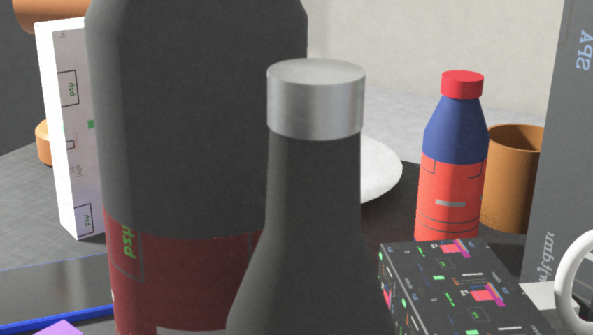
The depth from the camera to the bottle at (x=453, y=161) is 20.4 inches.
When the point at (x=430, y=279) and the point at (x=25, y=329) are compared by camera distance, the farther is the point at (x=25, y=329).
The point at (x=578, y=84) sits 17.3 inches from the camera.
